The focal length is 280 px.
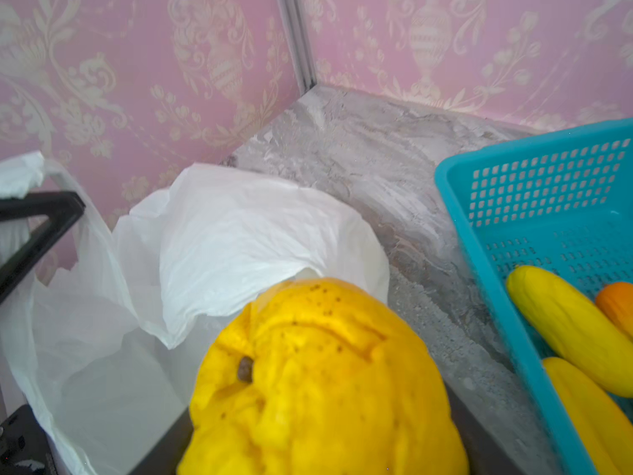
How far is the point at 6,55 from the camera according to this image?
37.7 centimetres

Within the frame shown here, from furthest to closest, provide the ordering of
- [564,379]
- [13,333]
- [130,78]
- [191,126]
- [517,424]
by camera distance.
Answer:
1. [191,126]
2. [130,78]
3. [517,424]
4. [564,379]
5. [13,333]

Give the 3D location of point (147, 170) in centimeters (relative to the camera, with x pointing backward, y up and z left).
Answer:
(-56.3, 12.3, 32.8)

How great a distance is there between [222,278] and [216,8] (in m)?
0.57

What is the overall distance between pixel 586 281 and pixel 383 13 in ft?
1.71

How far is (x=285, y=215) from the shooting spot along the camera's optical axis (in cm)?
21.1

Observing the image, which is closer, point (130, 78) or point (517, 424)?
point (517, 424)

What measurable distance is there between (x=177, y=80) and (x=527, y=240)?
0.62 m

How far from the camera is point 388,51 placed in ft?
1.85

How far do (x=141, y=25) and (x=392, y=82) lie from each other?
475 mm

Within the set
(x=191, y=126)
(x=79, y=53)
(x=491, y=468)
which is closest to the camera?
(x=491, y=468)

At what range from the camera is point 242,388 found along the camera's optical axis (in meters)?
0.07

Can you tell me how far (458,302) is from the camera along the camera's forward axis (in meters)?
0.33

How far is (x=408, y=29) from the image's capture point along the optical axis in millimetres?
510

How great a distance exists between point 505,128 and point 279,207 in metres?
0.46

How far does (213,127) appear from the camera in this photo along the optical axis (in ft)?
2.05

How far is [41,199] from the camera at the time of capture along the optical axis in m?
0.16

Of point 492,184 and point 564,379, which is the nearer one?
point 564,379

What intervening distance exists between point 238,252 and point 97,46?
0.47 m

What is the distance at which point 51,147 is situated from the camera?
17.54 inches

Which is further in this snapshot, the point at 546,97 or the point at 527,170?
the point at 546,97

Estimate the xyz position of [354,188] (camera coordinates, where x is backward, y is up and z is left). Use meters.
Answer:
(-0.466, 0.077, -0.064)

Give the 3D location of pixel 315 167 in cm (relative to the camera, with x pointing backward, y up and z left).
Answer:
(-51.8, 12.1, 0.0)
